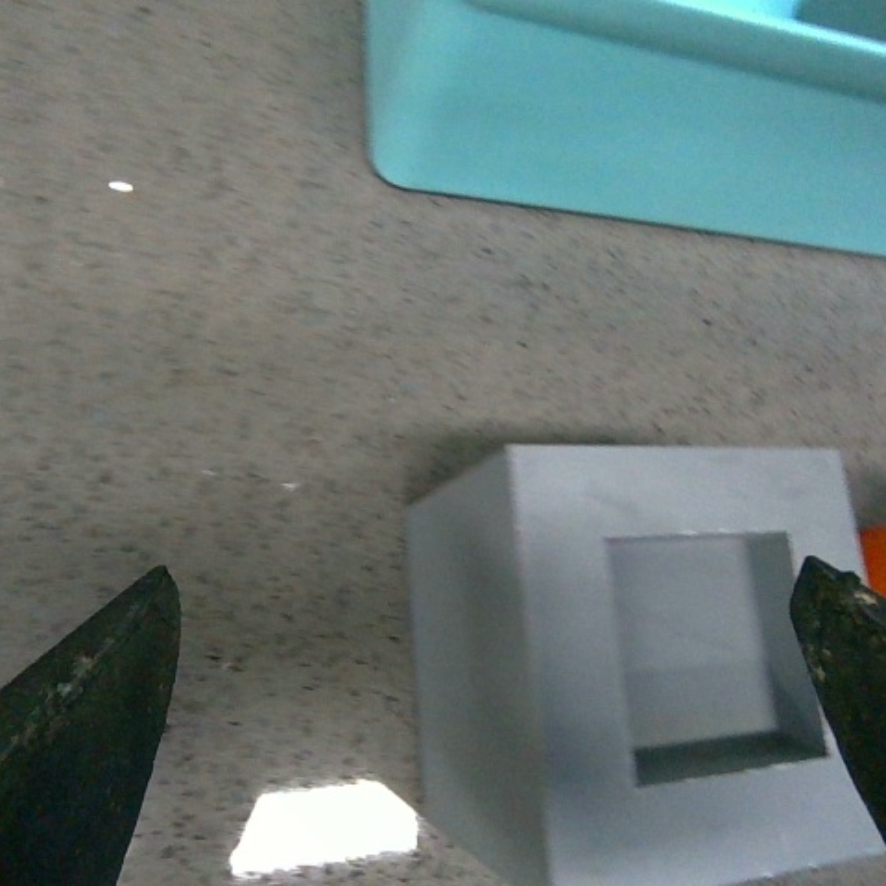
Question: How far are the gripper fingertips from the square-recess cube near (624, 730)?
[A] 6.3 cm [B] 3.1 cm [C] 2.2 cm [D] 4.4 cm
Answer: [A]

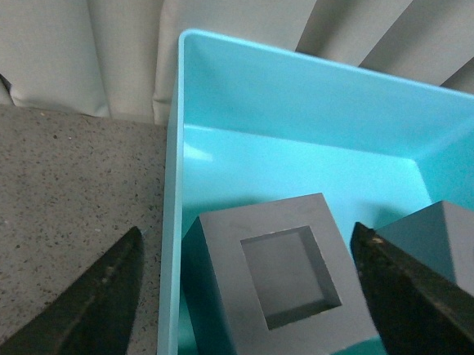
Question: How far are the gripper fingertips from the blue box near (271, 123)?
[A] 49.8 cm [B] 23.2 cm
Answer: [B]

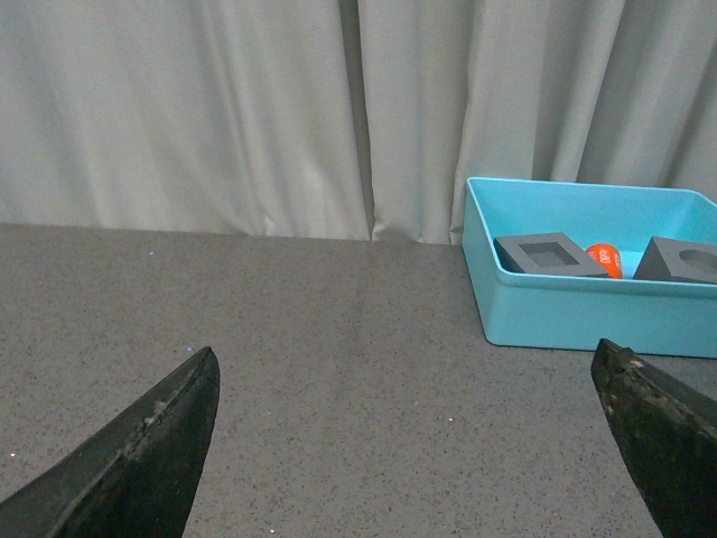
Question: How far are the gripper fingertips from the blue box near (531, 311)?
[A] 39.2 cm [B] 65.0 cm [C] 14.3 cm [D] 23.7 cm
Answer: [A]

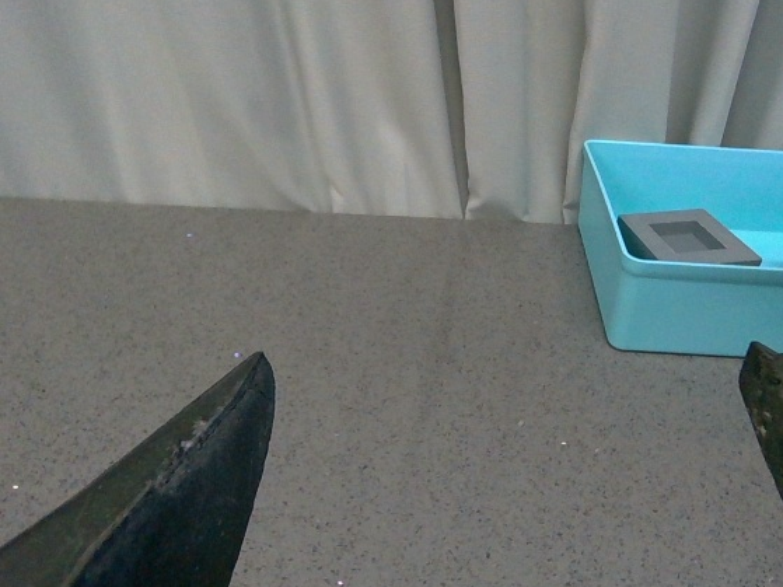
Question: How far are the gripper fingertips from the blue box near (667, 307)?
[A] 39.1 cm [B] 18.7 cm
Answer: [A]

